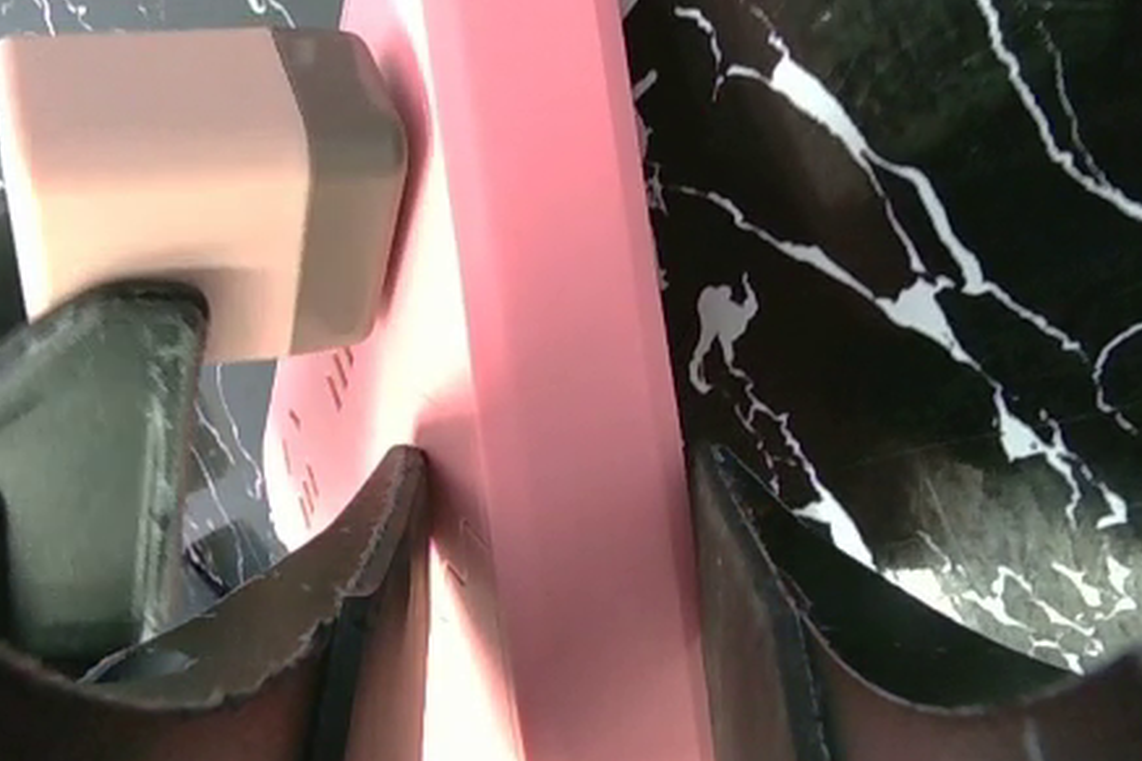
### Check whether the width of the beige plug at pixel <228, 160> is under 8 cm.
Yes.

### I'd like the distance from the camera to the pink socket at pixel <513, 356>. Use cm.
12.7 cm.

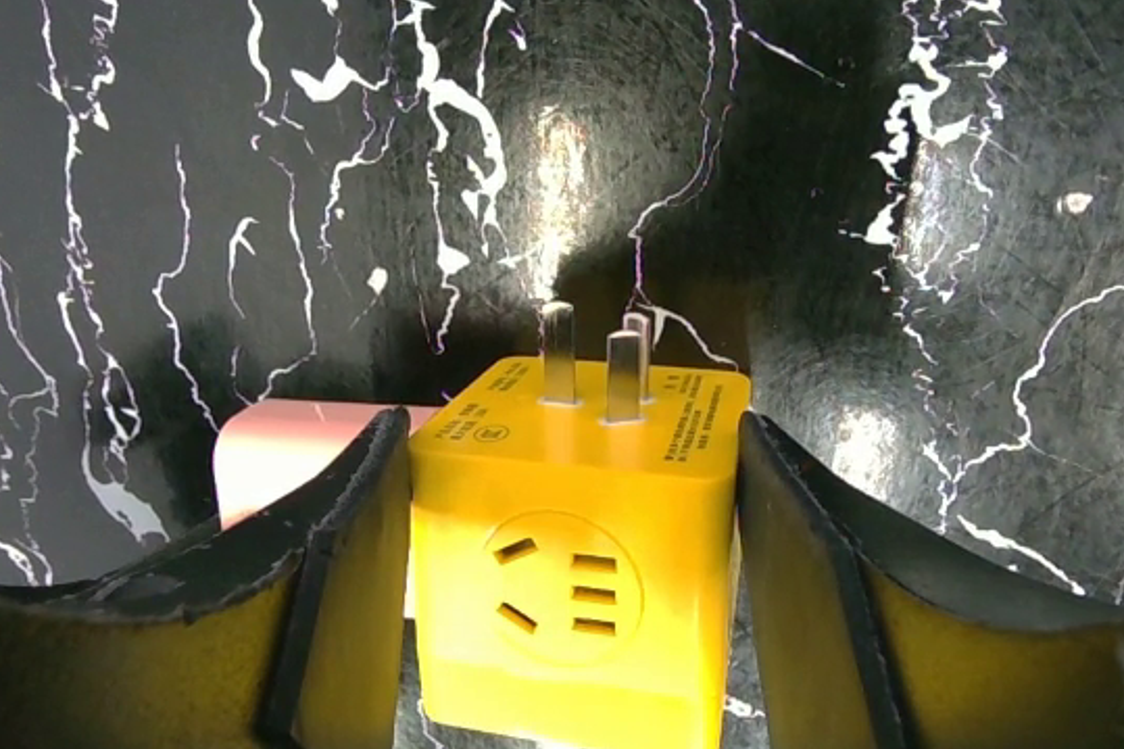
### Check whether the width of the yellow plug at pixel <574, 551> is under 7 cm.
Yes.

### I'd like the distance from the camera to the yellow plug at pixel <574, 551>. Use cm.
13.6 cm.

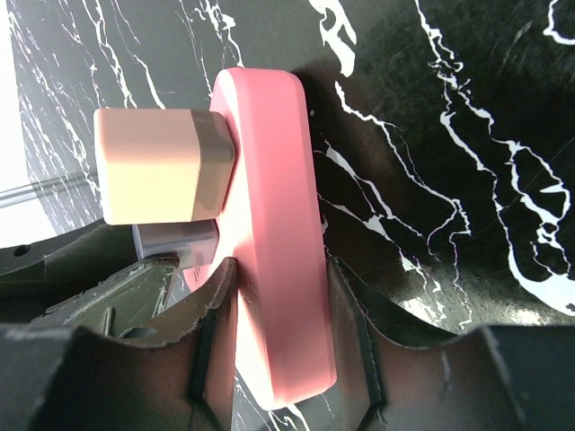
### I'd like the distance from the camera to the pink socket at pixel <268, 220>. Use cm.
12.7 cm.

